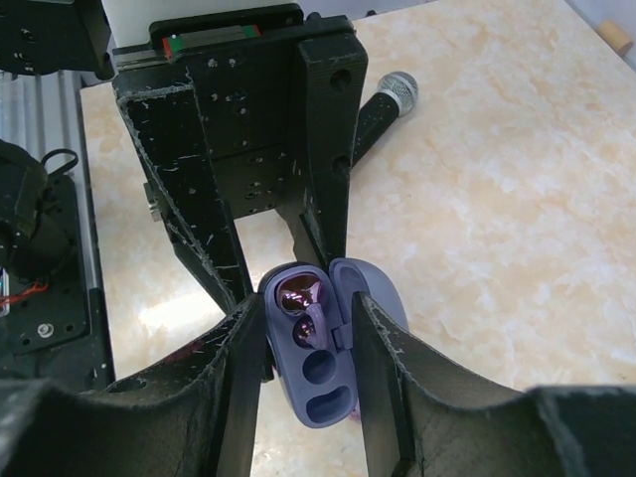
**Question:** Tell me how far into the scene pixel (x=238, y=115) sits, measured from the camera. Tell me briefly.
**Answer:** The z-distance from the camera to pixel (x=238, y=115) is 153 millimetres.

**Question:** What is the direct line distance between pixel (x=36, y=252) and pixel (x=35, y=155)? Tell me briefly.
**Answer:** Taking depth into account, pixel (x=36, y=252) and pixel (x=35, y=155) are 186 millimetres apart.

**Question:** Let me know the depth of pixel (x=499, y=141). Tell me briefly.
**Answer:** Seen from the camera, pixel (x=499, y=141) lies at a depth of 513 millimetres.

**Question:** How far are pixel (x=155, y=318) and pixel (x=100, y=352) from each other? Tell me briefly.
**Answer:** Going straight from pixel (x=155, y=318) to pixel (x=100, y=352) covers 57 millimetres.

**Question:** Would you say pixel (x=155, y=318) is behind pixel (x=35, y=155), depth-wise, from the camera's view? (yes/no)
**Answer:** No.

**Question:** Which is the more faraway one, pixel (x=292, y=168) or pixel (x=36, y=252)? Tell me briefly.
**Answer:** Checking pixel (x=292, y=168) against pixel (x=36, y=252), the farther from the camera turns out to be pixel (x=36, y=252).

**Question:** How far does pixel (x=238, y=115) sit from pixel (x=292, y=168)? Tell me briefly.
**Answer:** The Euclidean distance from pixel (x=292, y=168) to pixel (x=238, y=115) measures 32 millimetres.

